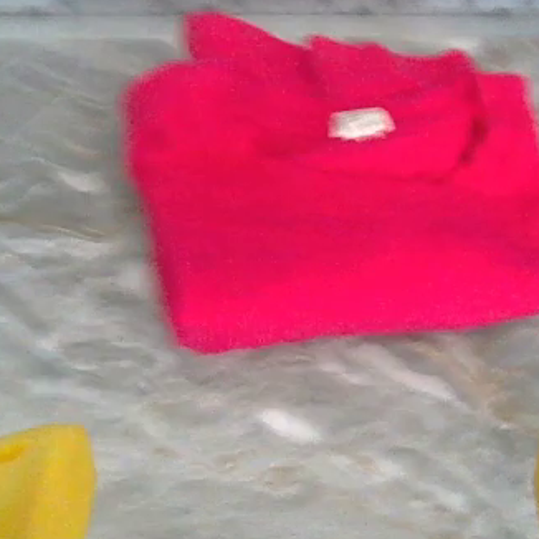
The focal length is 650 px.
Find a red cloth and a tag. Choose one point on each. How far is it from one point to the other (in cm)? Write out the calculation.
Red cloth: at (293, 233), depth: about 33.5 cm
Tag: at (359, 124), depth: about 36.3 cm
Difference in the image plane: about 7.0 cm
Depth difference = 36.3 - 33.5 = 2.8 cm
Straight-line distance = sqrt(difference in the image plane^2 + depth difference^2) = sqrt(7.0^2 + 2.8^2) = 7.5 cm
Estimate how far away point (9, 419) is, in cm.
30.8
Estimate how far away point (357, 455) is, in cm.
33.1
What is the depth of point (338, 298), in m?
0.33
